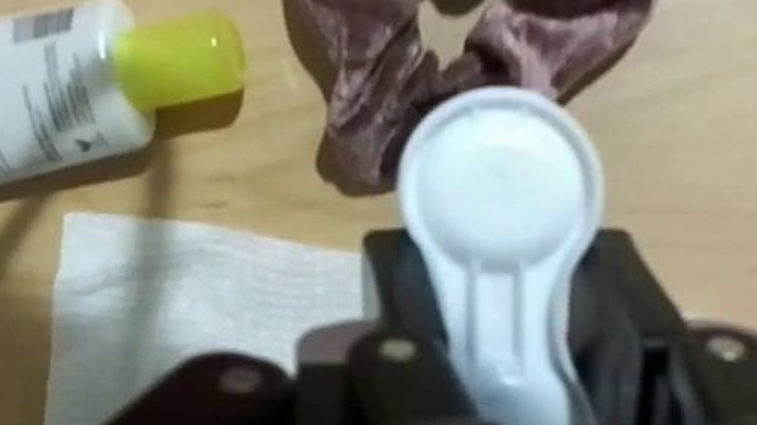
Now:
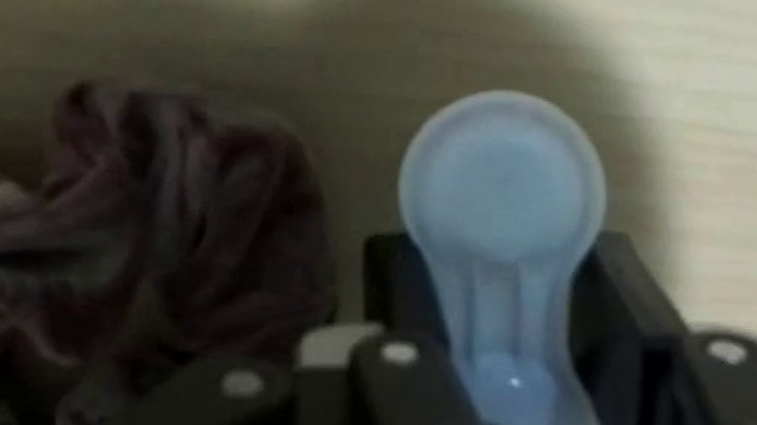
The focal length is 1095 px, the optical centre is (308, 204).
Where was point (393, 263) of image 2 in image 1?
on the gripper
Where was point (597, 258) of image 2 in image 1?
on the gripper
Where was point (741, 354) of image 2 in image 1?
on the gripper
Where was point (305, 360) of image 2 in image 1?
on the gripper
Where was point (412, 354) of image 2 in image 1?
on the gripper
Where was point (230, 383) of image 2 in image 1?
on the gripper
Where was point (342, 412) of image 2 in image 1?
on the gripper
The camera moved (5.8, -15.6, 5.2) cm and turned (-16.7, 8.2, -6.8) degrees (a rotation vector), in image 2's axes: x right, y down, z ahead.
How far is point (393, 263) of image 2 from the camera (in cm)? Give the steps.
In image 1: it moves with the camera, so can't triangulate
Depth ≈ 15.3 cm
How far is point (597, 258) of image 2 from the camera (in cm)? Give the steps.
In image 1: it moves with the camera, so can't triangulate
Depth ≈ 16.2 cm
